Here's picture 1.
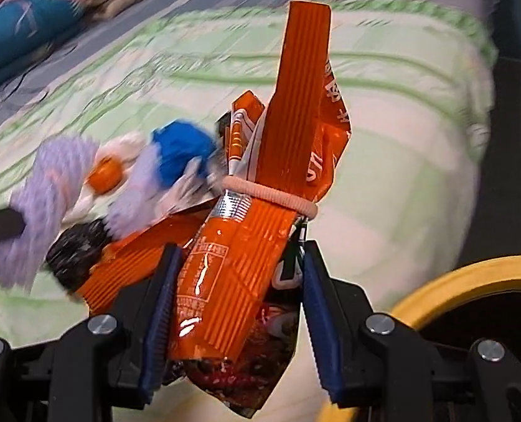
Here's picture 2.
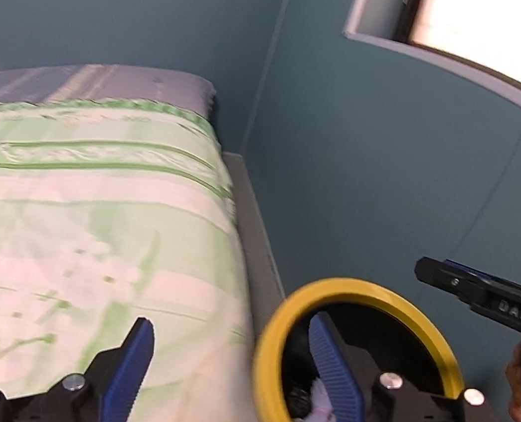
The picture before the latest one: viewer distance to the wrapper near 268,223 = 4.5 inches
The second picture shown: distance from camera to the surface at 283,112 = 50.3 inches
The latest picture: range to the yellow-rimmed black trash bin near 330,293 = 13.5 inches
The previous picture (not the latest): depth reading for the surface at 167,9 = 56.3 inches
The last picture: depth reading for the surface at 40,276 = 10.7 inches
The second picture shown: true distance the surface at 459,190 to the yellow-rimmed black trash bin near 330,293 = 11.7 inches
